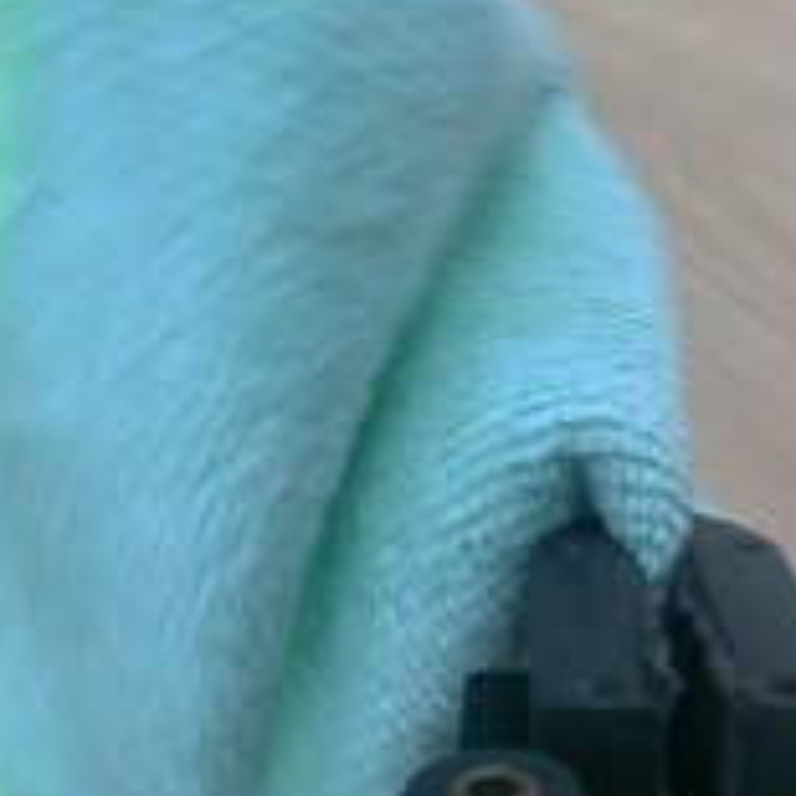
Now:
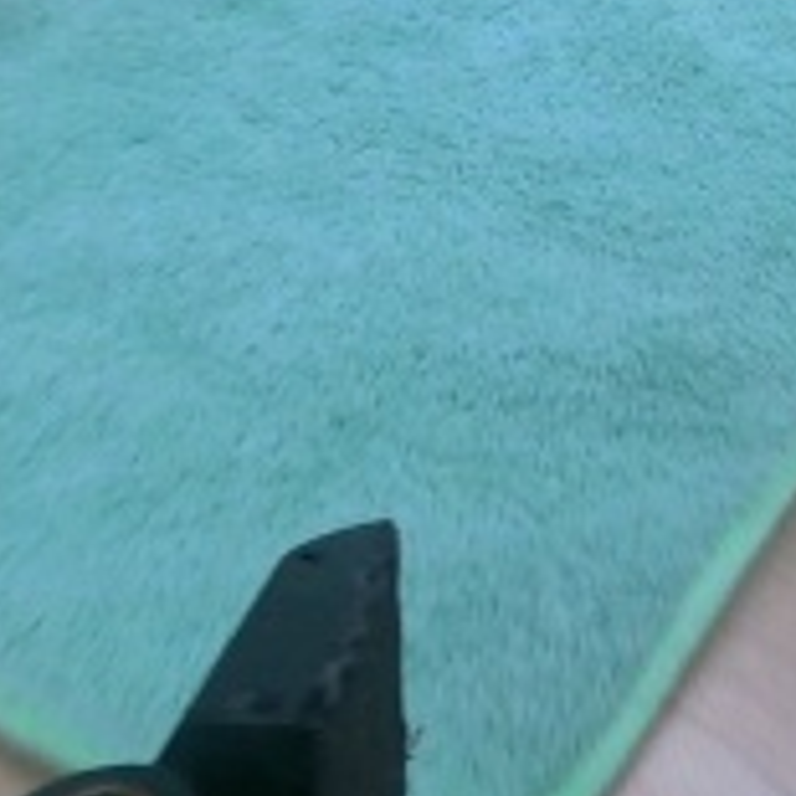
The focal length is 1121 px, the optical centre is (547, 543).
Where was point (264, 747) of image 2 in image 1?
on the gripper
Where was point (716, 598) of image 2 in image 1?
out of view
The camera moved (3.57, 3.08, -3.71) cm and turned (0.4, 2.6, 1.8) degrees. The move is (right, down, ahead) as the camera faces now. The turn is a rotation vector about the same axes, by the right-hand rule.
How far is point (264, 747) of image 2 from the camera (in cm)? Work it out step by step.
In image 1: it moves with the camera, so can't triangulate
Depth by eye ≈ 7.2 cm
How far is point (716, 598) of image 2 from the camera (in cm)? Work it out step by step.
In image 1: out of view, so can't triangulate
Depth by eye ≈ 18.2 cm
